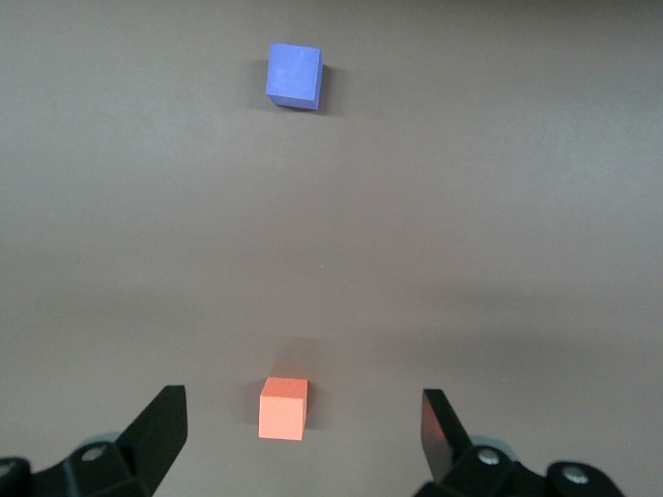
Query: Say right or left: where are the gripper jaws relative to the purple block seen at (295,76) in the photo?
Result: Right.
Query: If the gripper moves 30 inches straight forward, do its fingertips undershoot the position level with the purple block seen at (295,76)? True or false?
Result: False.
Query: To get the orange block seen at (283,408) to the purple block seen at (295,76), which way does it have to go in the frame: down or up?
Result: Up.
